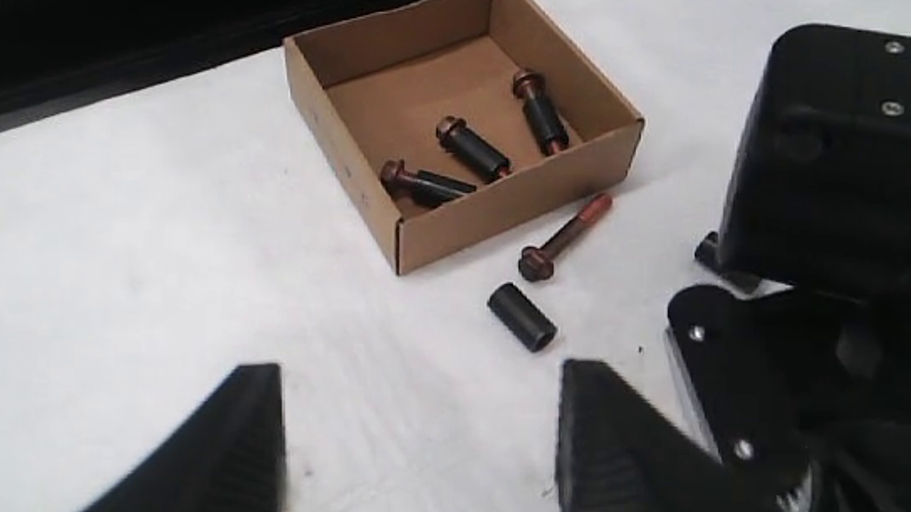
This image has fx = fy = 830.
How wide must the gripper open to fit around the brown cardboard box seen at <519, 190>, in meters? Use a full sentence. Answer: The real width of the brown cardboard box seen at <519, 190> is roughly 0.158 m.
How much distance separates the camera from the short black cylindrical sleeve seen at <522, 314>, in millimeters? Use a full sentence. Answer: The range from the camera to the short black cylindrical sleeve seen at <522, 314> is 407 mm.
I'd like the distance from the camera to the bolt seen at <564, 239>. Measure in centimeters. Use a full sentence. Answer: The bolt seen at <564, 239> sits 44.1 cm from the camera.
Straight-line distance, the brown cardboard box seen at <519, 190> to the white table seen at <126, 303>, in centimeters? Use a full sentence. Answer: Going straight from the brown cardboard box seen at <519, 190> to the white table seen at <126, 303> covers 21.0 cm.
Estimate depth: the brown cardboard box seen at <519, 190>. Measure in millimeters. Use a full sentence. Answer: From the viewpoint of this photo, the brown cardboard box seen at <519, 190> is 431 mm away.
